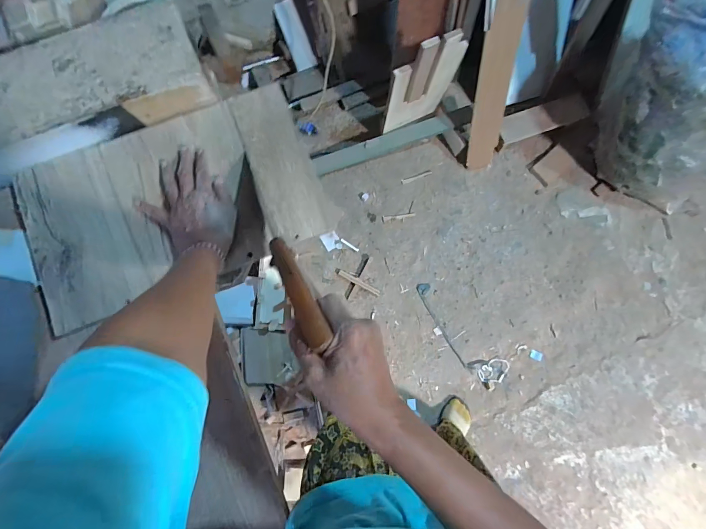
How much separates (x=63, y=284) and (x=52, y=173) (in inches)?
5.87

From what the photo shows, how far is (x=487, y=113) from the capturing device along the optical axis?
108.8cm

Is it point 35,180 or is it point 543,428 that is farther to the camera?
point 543,428

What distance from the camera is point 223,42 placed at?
112.2 cm

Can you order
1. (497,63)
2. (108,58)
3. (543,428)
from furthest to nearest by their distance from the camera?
(543,428), (497,63), (108,58)

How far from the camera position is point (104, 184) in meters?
0.450

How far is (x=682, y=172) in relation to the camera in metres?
1.082

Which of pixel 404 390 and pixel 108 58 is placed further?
pixel 404 390

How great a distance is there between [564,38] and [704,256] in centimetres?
93.8

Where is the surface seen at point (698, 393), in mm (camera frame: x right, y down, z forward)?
(1144, 427, 1131)

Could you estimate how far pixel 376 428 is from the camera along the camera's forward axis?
0.251 m

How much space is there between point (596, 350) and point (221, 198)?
129.4 centimetres

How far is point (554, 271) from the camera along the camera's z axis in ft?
4.043

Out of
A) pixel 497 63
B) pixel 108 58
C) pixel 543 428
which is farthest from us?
pixel 543 428

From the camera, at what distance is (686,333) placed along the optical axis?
1.154 m

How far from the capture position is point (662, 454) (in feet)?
3.621

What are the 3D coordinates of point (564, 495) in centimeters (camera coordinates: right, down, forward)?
(67.1, 73.4, 108.5)

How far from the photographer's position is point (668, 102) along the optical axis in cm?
91.7

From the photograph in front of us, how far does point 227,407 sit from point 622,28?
5.061 ft

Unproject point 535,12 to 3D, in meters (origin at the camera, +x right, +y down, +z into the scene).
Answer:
(0.608, -0.838, 1.136)

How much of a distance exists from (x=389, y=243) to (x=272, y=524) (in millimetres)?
946

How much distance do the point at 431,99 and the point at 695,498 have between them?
152.7 centimetres

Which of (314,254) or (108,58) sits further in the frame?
(314,254)
